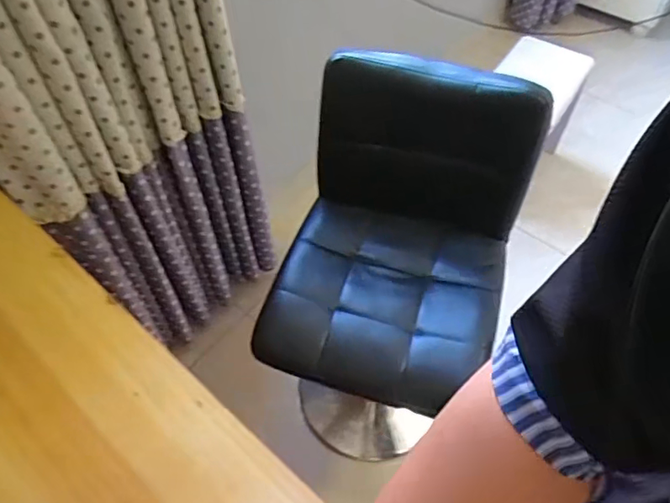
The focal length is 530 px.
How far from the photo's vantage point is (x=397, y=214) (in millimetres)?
1177

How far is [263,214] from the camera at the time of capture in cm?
145.1

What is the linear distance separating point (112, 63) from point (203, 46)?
184 millimetres

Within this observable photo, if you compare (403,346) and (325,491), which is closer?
(403,346)

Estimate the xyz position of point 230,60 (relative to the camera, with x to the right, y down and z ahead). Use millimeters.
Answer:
(-207, -379, 1032)

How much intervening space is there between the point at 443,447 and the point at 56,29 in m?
0.768

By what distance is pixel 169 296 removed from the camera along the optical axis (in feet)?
4.390

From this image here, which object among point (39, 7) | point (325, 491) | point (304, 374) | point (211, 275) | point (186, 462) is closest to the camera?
point (186, 462)

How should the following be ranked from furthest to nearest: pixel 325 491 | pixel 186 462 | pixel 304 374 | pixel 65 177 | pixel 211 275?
1. pixel 325 491
2. pixel 211 275
3. pixel 304 374
4. pixel 65 177
5. pixel 186 462

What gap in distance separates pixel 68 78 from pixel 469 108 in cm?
70.3

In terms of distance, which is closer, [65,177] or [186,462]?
[186,462]

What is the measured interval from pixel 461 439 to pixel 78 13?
2.642ft

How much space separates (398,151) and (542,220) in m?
0.937

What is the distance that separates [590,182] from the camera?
200.2 centimetres

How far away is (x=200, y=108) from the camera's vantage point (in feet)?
3.584

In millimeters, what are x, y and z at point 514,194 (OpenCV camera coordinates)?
(361, -115, 1066)

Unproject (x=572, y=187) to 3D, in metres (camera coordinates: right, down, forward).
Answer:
(0.898, -0.241, 1.996)

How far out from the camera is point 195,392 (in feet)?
2.271

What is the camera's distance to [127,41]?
87.1cm

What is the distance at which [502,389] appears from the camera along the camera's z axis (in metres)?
0.338

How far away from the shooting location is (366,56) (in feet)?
3.318

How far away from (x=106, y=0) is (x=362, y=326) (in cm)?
71.1

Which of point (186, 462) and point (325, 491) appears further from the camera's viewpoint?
point (325, 491)
